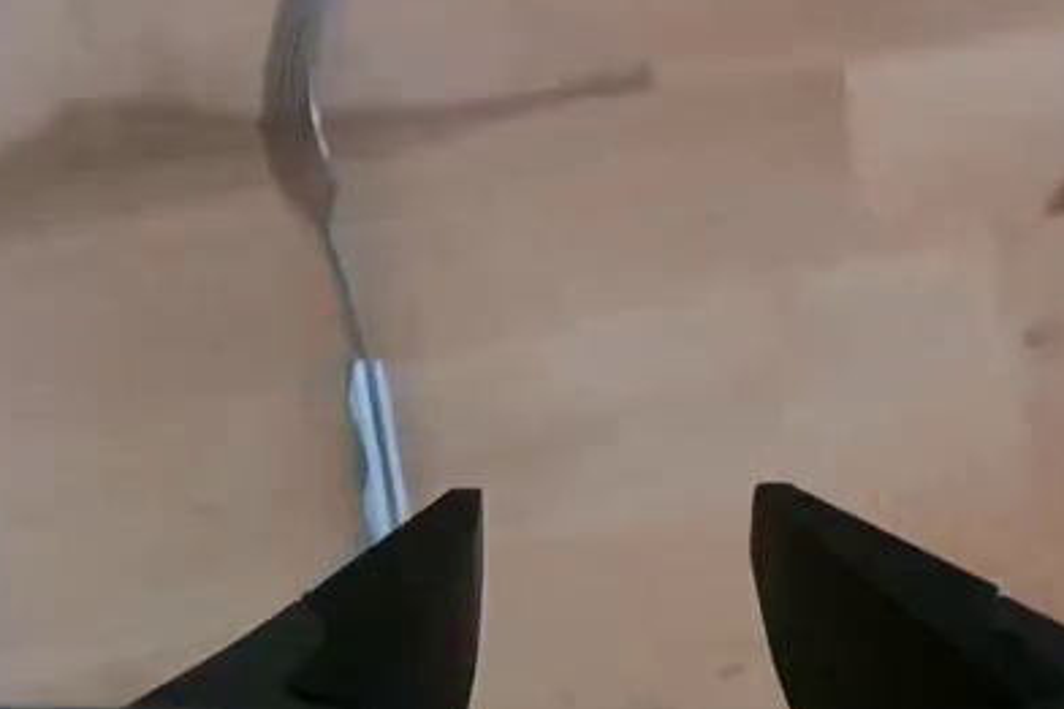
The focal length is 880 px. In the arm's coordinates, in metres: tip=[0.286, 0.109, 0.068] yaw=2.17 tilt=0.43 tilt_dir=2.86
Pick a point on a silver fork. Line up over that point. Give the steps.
Silver fork: pixel (329, 205)
Going straight down, the gripper lands at: (471, 448)
Gap right in the picture ≈ -0.027 m
Gap up in the picture ≈ 0.047 m
Picture right, in the arm's axes = (cos(yaw), sin(yaw)) = (cos(2.17), sin(2.17)) = (-0.564, 0.826)
Picture up, in the arm's axes = (-sin(yaw), cos(yaw)) = (-0.826, -0.564)
Move = gap right × picture right + gap up × picture up = -0.027 × (-0.564, 0.826) + 0.047 × (-0.826, -0.564) = (-0.024, -0.049) m
New position = tip + move = (0.286, 0.109) + (-0.024, -0.049) = (0.262, 0.060) m
Distance to move = √((-0.024)² + (-0.049)²) = 0.055 m
Lined up before moving (within 0.02 m)? 0.055 ≥ 0.02, so no
